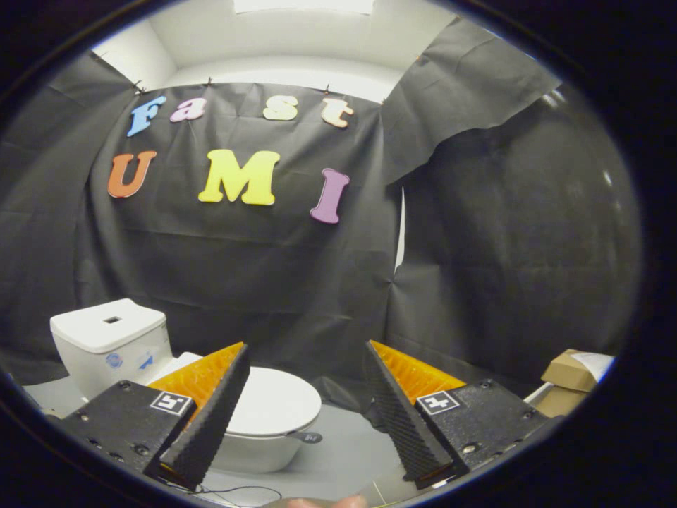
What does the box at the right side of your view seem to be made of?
It seems to be made of brown cardboard.
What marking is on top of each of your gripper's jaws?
A small black-and-white square marker
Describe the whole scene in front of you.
A white toilet with its lid closed stands on a pale floor, in a space lined with black sheeting. Colourful letters spelling 'Fast UMI' hang on the sheeting at the back, and a box sits off to the right. The two jaws of a gripper are open in the foreground.
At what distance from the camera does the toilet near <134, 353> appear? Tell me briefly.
The depth at the toilet near <134, 353> is 32.6 cm.
